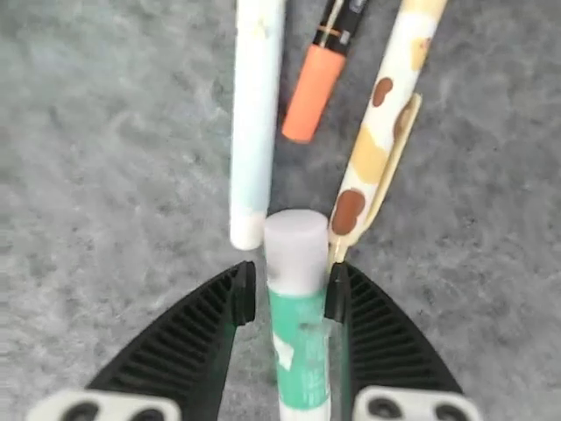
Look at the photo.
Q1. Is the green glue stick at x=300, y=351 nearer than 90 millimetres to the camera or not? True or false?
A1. false

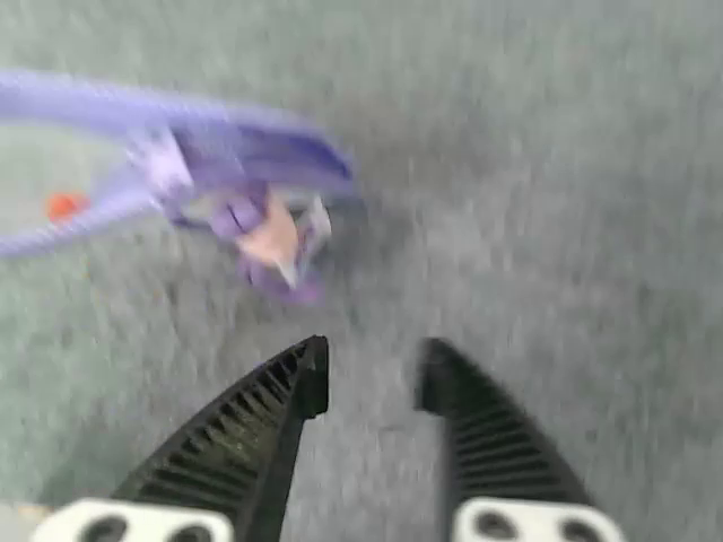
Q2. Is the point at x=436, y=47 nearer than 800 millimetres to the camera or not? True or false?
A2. true

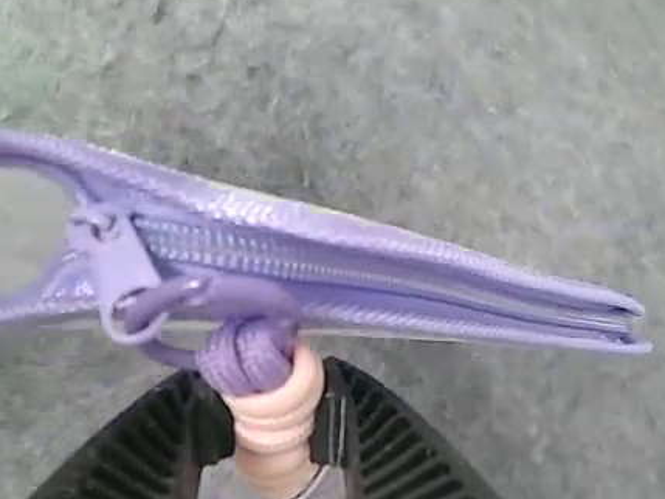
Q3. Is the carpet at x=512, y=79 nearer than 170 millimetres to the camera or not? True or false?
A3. false

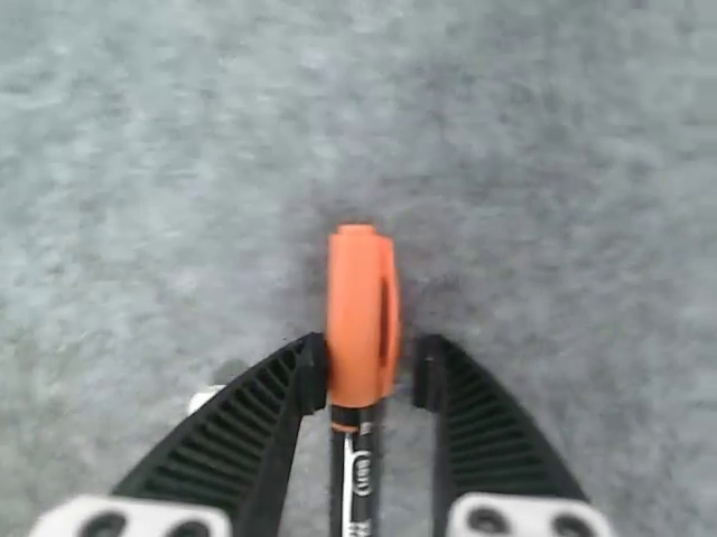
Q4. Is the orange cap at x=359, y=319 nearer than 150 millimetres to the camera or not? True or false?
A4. true

